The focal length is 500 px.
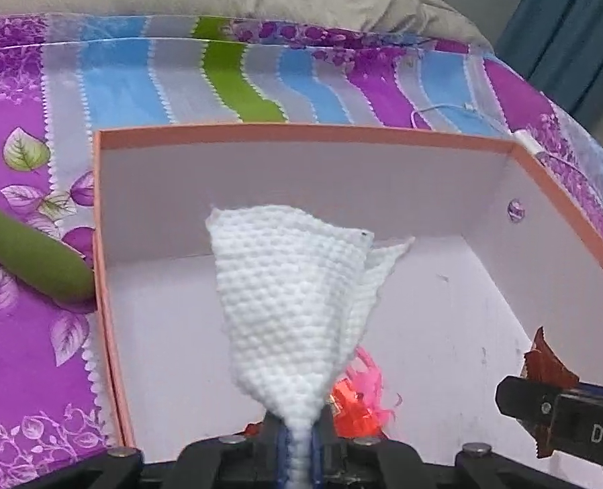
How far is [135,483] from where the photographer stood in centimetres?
8.0

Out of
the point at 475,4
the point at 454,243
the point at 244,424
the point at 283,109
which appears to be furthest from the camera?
the point at 475,4

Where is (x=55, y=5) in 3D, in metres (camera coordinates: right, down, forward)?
(-0.285, -0.291, 0.493)

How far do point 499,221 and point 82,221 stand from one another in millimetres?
359

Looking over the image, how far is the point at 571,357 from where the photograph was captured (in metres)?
0.36

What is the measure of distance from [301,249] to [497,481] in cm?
8.7

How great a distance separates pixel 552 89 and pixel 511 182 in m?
2.04

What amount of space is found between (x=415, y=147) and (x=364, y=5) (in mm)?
469

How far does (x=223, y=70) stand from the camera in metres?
0.57

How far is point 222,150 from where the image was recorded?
31.8 centimetres

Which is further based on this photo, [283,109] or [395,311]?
[283,109]

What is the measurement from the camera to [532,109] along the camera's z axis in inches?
26.88

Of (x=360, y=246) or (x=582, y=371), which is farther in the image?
(x=582, y=371)

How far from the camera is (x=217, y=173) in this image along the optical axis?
12.93 inches

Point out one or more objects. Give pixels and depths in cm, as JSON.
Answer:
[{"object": "white cloth", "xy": [295, 295], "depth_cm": 13.8}, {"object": "box", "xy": [302, 135], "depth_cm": 33.3}]

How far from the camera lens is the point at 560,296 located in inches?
14.66

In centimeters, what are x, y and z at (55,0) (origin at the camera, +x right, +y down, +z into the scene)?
(-28.7, -29.8, 49.4)

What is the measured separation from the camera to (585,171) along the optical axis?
2.092 ft
